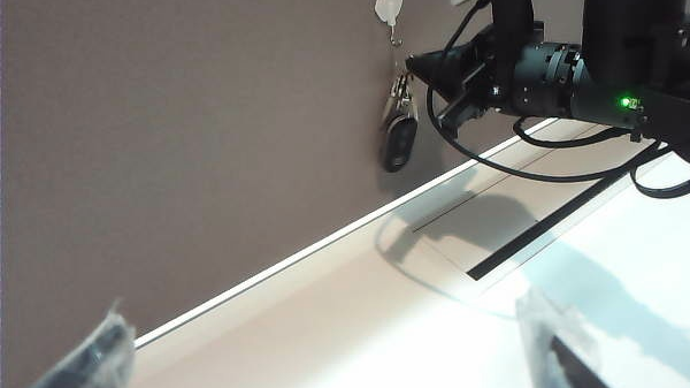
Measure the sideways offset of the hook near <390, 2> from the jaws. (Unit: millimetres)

right by 17 mm

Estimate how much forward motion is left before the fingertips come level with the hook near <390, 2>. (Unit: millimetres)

roughly 398 mm

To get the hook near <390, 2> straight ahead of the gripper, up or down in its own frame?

down

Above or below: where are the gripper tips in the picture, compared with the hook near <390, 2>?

below

